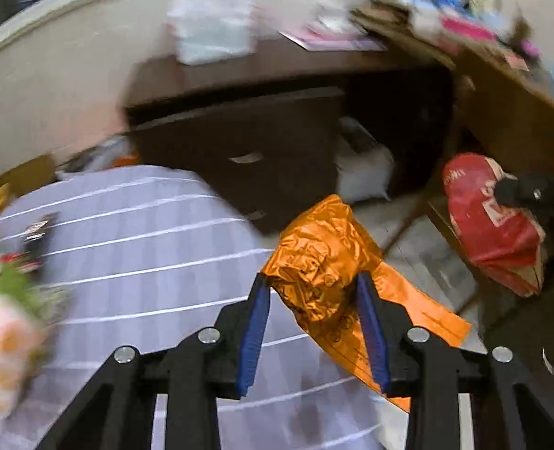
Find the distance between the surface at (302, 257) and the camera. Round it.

4 inches

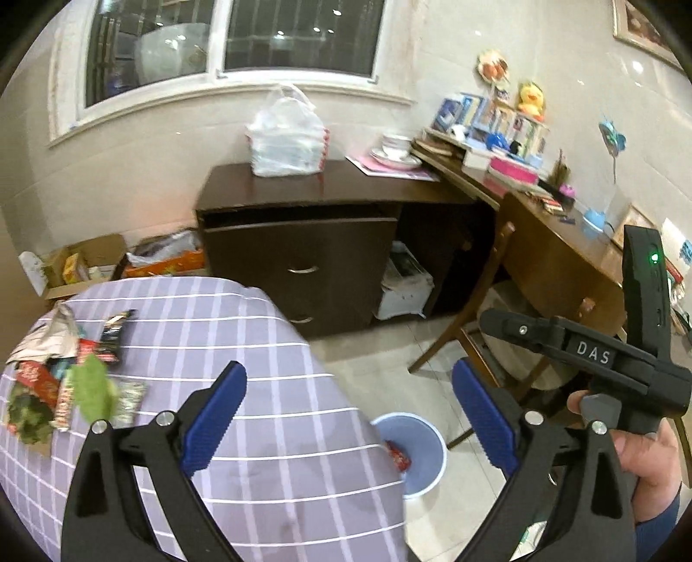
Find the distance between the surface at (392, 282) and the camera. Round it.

42 inches

